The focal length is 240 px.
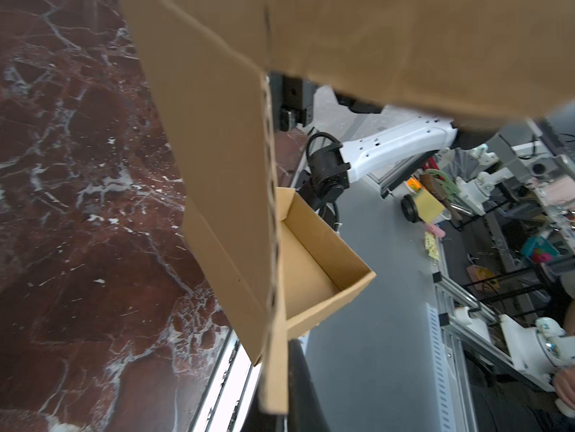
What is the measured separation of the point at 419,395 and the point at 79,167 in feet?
2.381

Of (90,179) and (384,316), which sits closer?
(90,179)

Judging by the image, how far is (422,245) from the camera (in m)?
0.792

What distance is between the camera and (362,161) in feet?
1.462

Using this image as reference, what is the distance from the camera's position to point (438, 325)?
2.093 ft

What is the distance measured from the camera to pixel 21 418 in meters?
0.231

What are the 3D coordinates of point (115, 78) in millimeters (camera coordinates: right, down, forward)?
(-337, -252, 471)

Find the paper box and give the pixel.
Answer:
(219, 186)

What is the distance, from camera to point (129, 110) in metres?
0.452

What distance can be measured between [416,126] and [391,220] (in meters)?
0.371

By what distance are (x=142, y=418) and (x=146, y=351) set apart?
6.3 centimetres

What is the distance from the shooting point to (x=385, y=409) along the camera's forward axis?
17.31 inches

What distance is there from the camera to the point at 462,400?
0.556m

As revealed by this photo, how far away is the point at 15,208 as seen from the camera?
0.300 meters

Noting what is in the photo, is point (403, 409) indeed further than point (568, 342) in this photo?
No

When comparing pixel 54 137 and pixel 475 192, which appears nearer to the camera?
pixel 54 137

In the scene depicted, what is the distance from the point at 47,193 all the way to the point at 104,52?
32.6 centimetres

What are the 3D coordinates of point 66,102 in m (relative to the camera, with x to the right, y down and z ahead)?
(-0.365, -0.175, 0.397)
